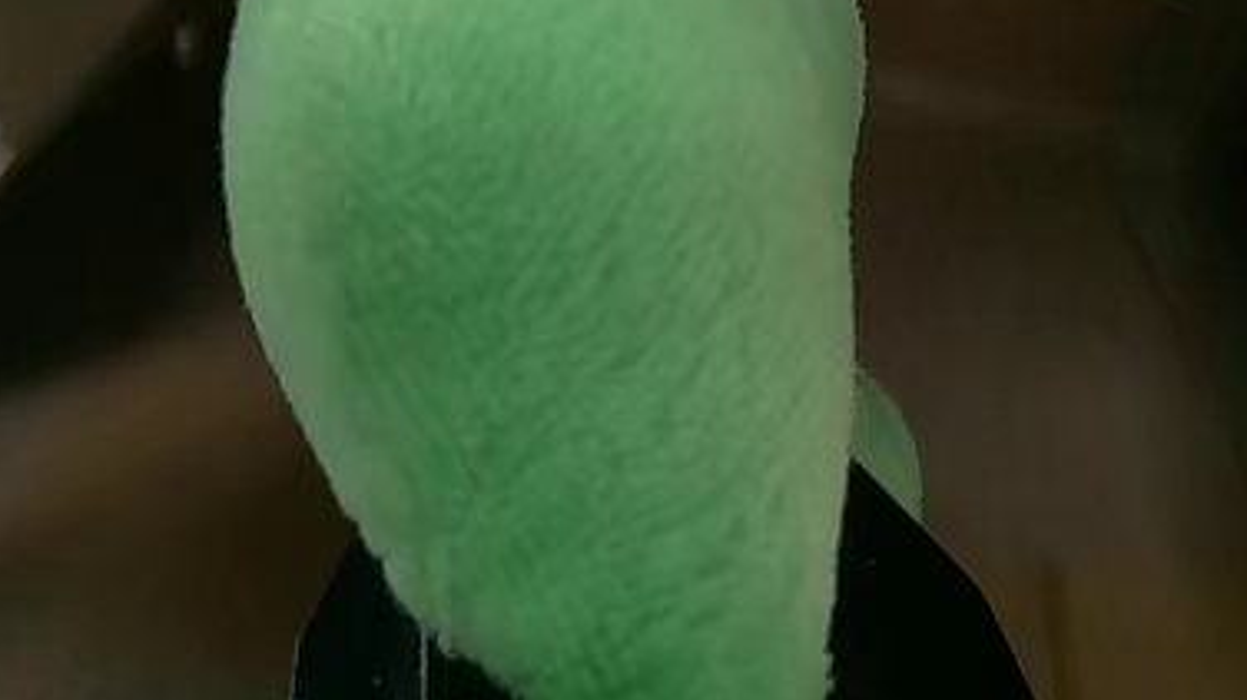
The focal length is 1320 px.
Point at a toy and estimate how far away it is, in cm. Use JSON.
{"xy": [552, 247], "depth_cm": 5.4}
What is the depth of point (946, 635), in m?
0.065
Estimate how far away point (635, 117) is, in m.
0.054
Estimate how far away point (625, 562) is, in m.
0.056
